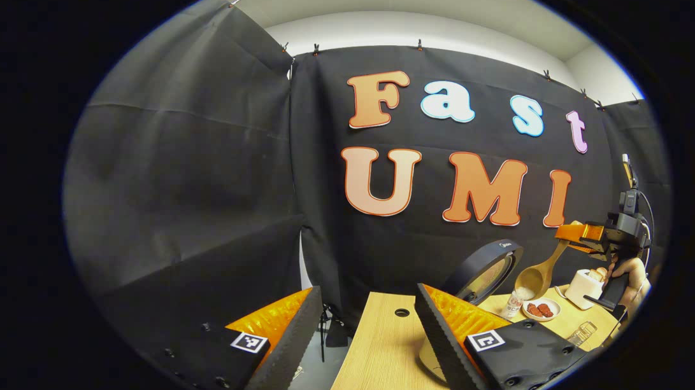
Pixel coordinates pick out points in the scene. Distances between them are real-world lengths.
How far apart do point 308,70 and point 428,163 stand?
80.6 centimetres

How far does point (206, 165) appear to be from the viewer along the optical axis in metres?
0.443

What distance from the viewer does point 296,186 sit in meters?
0.922

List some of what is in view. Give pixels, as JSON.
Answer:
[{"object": "wooden worktop", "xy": [376, 365]}, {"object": "wooden spoon", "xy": [539, 275]}]

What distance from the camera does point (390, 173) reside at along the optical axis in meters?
0.797

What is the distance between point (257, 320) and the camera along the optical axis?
0.288ft

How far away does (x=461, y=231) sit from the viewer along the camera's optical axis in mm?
722

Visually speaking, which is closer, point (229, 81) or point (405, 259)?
point (229, 81)

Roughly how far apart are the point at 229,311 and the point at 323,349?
0.917m

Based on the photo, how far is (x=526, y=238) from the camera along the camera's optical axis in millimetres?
621

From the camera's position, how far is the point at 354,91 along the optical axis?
0.806 m

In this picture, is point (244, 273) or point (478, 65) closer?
point (244, 273)

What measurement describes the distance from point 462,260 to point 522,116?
800 mm

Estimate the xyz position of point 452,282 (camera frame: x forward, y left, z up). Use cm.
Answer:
(29.8, -18.7, -18.0)

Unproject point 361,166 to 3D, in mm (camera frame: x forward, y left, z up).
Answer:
(834, -57, 135)

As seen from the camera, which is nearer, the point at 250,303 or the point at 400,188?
the point at 250,303

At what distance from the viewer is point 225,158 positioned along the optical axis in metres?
0.517

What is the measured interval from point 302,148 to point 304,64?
548mm
